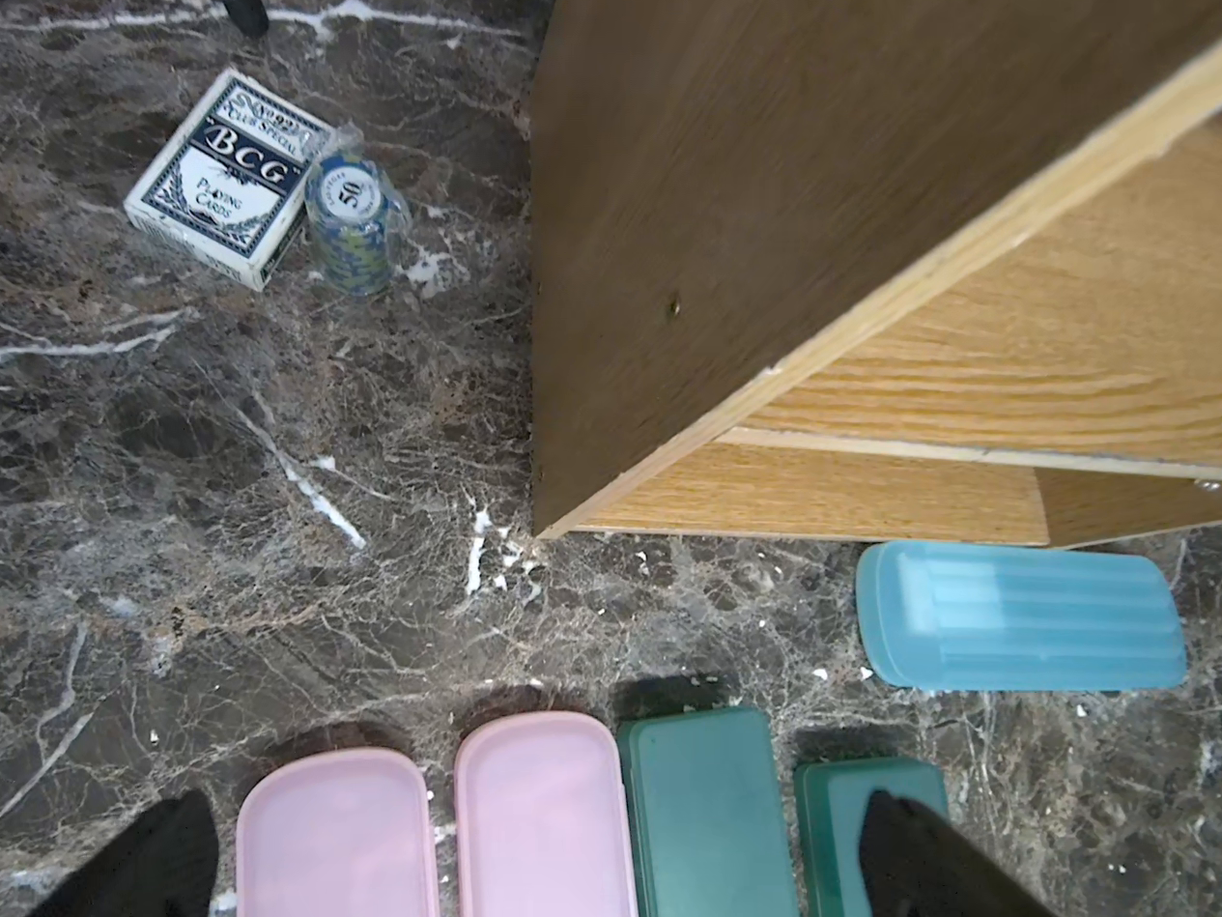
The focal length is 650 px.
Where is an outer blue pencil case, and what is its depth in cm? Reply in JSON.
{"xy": [975, 616], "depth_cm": 35.9}
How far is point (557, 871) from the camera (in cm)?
27.4
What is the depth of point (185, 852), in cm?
8.2
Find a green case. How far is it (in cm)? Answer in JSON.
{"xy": [711, 846], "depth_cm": 28.6}
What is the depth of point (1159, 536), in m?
0.45
